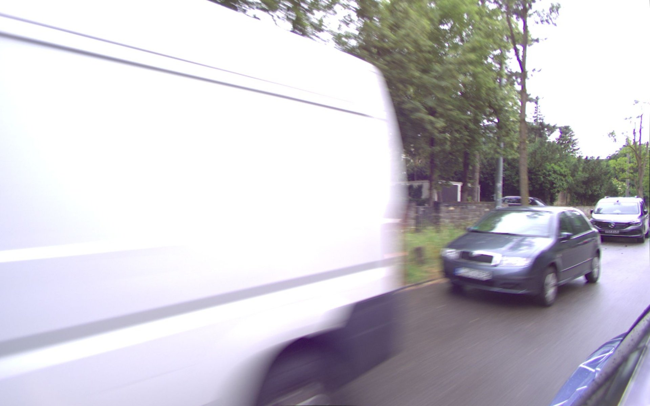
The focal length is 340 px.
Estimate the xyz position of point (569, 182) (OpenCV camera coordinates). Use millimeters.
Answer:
(20853, -1369, 28198)

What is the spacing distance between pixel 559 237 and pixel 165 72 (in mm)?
5934

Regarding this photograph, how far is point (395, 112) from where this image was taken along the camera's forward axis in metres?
2.37

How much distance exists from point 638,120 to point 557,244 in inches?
1811

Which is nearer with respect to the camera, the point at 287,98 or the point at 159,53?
the point at 159,53

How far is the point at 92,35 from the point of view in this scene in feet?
4.10

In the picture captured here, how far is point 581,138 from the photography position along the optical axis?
225 ft

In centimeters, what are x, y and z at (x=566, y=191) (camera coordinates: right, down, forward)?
(2082, -63, 2845)

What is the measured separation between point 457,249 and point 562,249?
5.07 feet

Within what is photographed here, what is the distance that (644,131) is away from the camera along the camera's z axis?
35.4m

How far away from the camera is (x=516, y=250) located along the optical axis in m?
4.92

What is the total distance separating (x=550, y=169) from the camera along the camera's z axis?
960 inches

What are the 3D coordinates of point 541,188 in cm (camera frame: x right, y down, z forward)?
(1694, -77, 2577)

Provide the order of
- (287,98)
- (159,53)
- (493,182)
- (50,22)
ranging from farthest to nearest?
(493,182) > (287,98) > (159,53) > (50,22)

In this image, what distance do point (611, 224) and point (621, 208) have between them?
137cm

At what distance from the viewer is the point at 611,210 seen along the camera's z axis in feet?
46.5

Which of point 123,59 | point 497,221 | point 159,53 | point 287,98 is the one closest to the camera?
point 123,59

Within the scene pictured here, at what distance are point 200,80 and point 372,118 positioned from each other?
1.11 meters

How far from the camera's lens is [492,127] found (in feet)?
51.6

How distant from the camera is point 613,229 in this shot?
13454 millimetres

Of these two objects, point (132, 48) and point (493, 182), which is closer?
point (132, 48)

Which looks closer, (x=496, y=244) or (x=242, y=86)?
(x=242, y=86)

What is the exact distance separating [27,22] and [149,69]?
1.23 feet
